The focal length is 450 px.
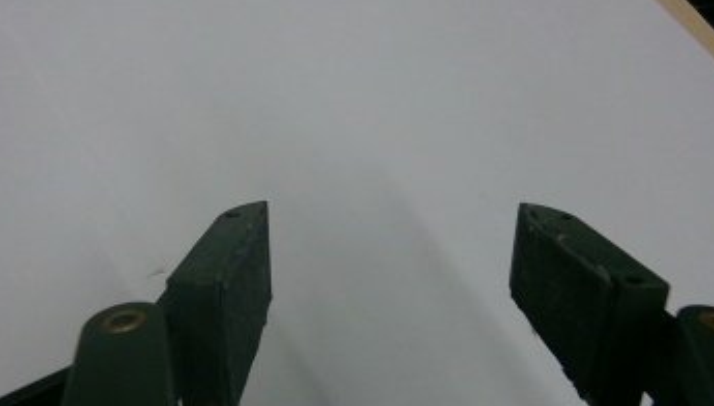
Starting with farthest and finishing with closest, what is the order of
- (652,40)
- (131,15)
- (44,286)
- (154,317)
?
(652,40) → (131,15) → (44,286) → (154,317)

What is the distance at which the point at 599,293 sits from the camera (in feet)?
0.240

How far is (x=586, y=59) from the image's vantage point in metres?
0.276

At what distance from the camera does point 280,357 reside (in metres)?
0.154

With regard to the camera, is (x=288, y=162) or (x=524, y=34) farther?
(x=524, y=34)

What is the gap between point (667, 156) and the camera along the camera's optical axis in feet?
0.864

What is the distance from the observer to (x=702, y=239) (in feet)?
0.802

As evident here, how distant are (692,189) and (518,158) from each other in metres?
0.118

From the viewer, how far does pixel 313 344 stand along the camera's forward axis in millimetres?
159

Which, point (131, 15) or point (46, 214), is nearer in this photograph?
point (46, 214)

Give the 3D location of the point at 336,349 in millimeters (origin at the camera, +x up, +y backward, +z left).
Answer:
(-52, -161, 7)

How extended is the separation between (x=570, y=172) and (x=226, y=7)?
0.613ft

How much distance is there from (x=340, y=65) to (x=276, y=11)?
0.132 feet

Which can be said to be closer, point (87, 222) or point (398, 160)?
point (87, 222)

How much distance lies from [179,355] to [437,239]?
137 millimetres

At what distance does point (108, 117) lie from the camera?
0.551ft

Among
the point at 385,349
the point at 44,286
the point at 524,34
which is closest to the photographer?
the point at 44,286

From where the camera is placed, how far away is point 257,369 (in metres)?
0.151

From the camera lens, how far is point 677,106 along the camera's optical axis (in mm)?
285

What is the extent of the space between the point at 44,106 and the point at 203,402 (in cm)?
14.4

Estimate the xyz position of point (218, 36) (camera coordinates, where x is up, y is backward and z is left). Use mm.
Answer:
(73, -198, 61)

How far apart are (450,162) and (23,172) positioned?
168 mm

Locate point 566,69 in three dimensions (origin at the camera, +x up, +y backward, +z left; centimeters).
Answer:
(7.8, -26.5, -12.3)
